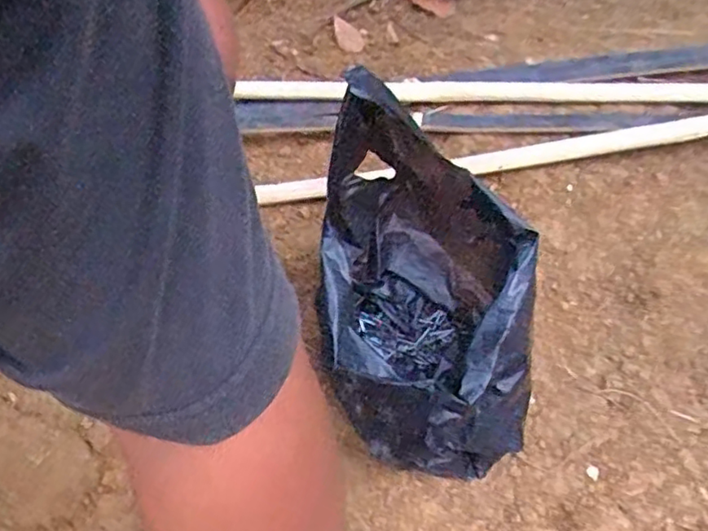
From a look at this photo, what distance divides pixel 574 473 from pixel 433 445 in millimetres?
129

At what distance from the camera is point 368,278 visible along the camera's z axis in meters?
0.505

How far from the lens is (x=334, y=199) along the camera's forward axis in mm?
450

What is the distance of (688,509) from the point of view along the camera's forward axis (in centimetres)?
43.6

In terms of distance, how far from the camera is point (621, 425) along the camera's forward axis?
46.8 cm

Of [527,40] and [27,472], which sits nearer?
[27,472]

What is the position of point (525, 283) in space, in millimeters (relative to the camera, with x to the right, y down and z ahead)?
(109, 12, 397)

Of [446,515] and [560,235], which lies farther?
[560,235]

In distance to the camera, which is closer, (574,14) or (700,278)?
(700,278)

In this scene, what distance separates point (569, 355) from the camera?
501 mm

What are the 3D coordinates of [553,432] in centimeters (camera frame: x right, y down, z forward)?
(14.8, 12.5, 46.6)

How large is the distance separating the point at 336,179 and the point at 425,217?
8.6cm

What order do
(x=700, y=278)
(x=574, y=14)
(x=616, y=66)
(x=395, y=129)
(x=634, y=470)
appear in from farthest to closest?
(x=574, y=14) > (x=616, y=66) > (x=700, y=278) > (x=634, y=470) > (x=395, y=129)

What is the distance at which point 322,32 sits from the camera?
0.776 metres

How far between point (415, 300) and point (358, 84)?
18.7 cm

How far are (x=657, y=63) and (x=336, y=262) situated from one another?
0.477 meters

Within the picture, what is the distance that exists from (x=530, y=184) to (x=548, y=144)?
4.6cm

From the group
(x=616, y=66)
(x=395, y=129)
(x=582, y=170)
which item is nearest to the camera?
(x=395, y=129)

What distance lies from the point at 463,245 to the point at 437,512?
19.6 cm

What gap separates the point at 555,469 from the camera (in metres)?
0.452

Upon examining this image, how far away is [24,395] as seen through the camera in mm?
477

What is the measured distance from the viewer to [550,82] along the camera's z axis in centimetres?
65.9

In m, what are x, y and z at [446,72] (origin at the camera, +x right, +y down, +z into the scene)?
(0.105, -0.221, 0.709)
